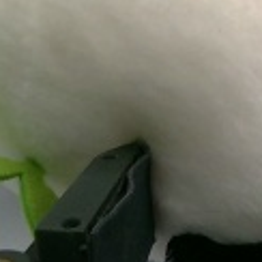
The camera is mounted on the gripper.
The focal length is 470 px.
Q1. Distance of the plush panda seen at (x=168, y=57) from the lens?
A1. 105 millimeters

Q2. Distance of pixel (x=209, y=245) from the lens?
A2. 118 millimeters

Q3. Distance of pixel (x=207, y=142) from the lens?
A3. 109 millimeters

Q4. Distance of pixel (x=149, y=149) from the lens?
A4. 103 millimeters

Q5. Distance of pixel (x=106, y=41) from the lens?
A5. 109 millimeters

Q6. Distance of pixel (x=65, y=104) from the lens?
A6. 116 millimeters

